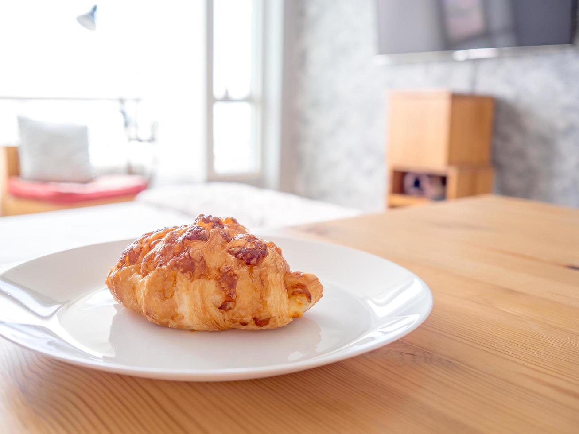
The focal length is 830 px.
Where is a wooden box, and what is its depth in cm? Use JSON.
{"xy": [439, 129], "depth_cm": 416.0}
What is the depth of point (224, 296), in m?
1.912
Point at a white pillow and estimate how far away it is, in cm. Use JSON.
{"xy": [54, 151], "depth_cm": 466.2}
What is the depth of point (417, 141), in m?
4.290
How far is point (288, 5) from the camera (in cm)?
536.5
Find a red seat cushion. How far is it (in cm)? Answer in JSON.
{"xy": [77, 188], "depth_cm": 447.1}
